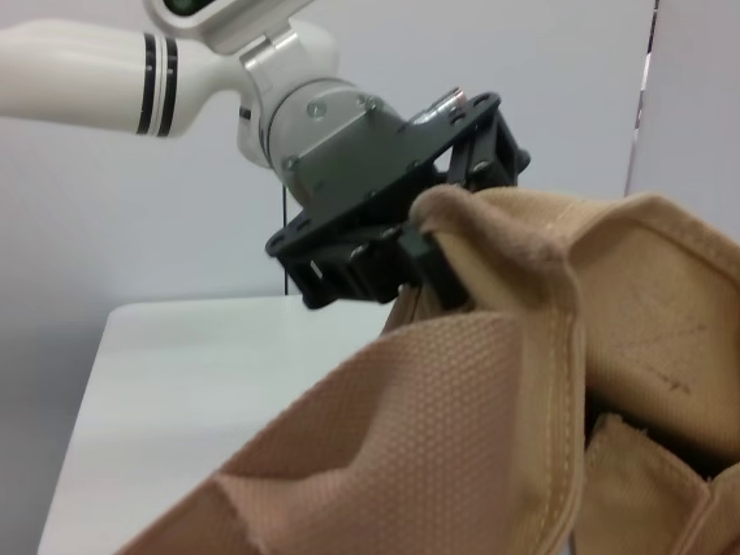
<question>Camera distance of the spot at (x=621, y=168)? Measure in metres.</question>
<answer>0.924</answer>
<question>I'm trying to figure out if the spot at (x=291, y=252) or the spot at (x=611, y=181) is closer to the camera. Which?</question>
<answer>spot at (x=291, y=252)</answer>
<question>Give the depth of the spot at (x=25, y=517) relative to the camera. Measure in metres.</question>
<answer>0.940</answer>
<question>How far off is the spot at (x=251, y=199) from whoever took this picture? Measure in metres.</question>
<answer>0.842</answer>
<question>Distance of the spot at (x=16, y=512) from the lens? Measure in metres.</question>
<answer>0.935</answer>
